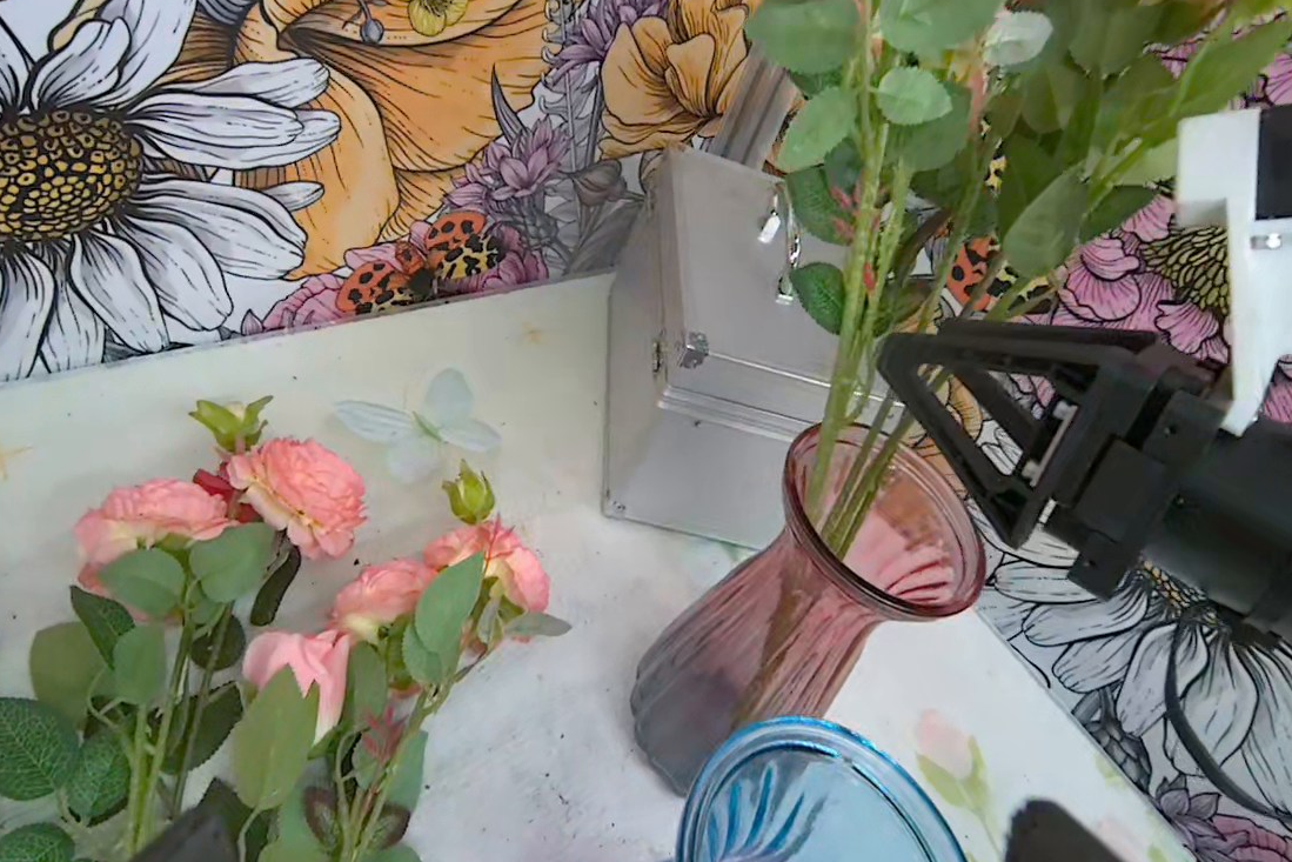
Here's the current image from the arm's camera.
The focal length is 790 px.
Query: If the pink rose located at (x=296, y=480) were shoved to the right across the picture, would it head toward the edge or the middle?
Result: The middle.
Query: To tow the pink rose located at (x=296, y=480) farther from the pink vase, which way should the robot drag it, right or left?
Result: Left.
